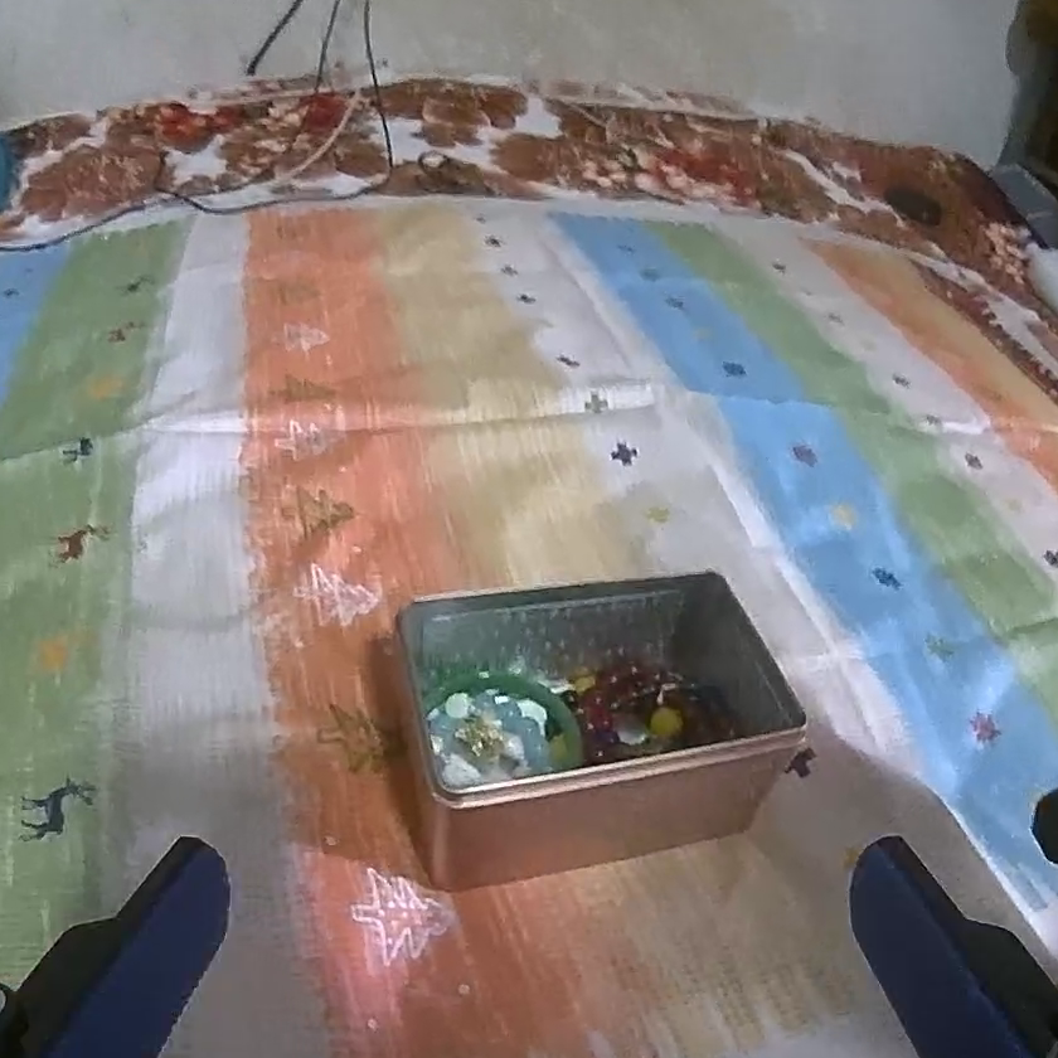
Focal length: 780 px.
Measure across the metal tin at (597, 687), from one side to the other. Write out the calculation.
Real size ≈ 11.1 cm
Opposite edges: (583, 584), (622, 856)
Size in pixels = sqrt((622 - 583)^2 + (856 - 584)^2) = 275 px
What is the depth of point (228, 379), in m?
0.475
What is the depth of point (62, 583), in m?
0.343
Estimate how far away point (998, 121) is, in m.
1.043
